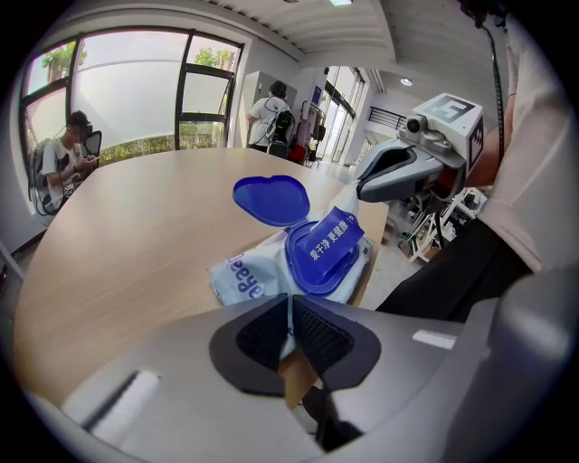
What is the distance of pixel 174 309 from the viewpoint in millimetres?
98

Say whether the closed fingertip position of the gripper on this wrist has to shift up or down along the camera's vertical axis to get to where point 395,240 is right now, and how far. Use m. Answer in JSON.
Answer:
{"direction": "down", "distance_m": 0.168}

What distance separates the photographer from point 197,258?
152mm

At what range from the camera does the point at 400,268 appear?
1501mm

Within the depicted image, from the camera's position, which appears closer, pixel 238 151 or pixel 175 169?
pixel 175 169

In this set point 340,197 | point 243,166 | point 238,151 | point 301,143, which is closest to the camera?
point 340,197

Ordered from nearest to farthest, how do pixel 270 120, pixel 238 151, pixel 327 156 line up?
pixel 238 151 → pixel 270 120 → pixel 327 156

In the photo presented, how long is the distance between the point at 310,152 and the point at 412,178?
424.1 centimetres

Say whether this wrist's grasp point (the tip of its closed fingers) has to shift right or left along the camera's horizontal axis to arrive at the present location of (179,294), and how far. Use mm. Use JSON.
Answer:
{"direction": "left", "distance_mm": 122}

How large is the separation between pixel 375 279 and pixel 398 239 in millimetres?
1349

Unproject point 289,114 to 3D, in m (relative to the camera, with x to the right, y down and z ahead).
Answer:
(0.012, -1.424, 1.424)

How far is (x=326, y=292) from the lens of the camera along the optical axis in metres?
0.127

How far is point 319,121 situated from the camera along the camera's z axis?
3009mm

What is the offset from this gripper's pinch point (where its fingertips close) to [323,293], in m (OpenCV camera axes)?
(0.026, 0.013, 0.017)

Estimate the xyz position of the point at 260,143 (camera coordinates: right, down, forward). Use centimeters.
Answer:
(-37.2, -108.7, 157.5)

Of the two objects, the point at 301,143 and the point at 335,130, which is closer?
the point at 301,143

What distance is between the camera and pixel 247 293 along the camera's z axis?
120 millimetres

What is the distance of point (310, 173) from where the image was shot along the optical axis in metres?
0.671

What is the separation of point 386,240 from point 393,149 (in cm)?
224.9

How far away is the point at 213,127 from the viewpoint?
209.7 cm

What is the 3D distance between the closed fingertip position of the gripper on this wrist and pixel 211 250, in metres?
0.128

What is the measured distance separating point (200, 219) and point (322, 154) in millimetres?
6222

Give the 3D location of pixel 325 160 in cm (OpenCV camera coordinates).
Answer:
(165.0, -306.4, 574.9)

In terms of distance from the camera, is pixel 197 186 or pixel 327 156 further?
pixel 327 156

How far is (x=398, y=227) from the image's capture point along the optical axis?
7.235 ft

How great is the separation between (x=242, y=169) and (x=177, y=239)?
1.293ft

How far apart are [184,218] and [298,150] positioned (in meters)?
3.609
